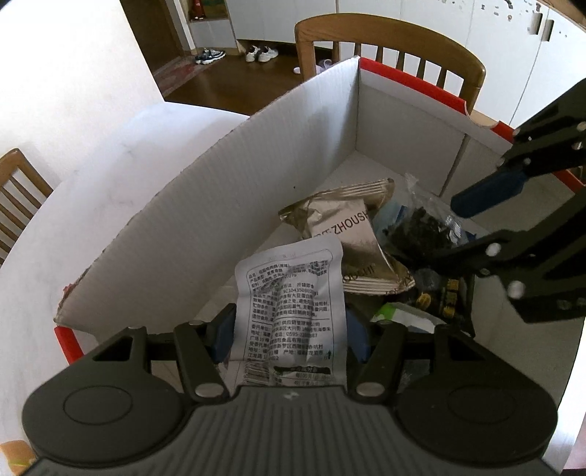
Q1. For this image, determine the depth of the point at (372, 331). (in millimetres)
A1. 89

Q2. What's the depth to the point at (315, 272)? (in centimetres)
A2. 12.9

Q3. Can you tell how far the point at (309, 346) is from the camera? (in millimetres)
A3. 111

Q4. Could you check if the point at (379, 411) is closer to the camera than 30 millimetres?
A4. Nope

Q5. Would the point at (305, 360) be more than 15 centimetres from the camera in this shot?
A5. Nope

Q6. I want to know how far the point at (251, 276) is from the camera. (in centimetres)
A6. 13.7

